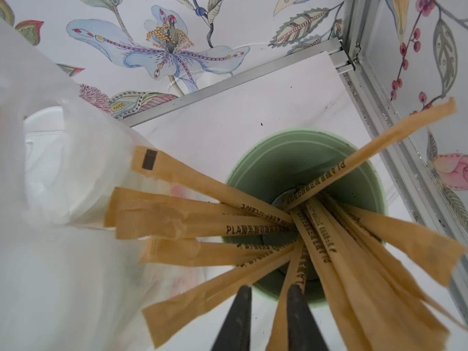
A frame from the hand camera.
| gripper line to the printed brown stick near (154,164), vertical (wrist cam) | Up 3.8 cm. |
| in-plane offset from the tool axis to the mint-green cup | Right 1.8 cm, then up 0.8 cm. |
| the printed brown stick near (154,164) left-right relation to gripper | Left. |
